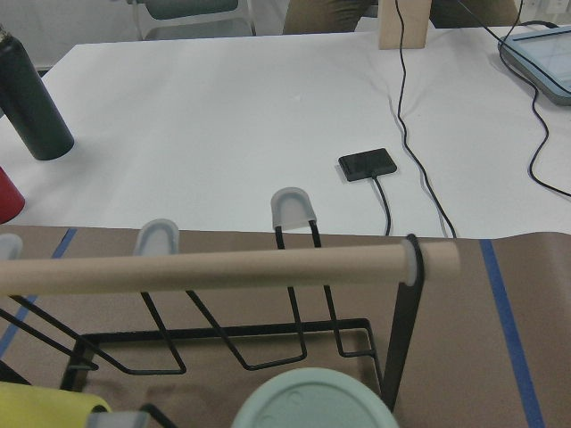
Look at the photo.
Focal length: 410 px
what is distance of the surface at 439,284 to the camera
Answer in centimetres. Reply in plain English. The surface at 439,284 sits about 34.3 cm away.
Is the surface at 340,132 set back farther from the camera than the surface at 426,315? yes
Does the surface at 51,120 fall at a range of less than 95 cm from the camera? yes
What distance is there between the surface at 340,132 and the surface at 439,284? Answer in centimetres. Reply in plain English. 39.1 cm
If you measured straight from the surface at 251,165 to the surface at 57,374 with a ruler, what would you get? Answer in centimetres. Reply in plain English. I'd say 40.0 cm.
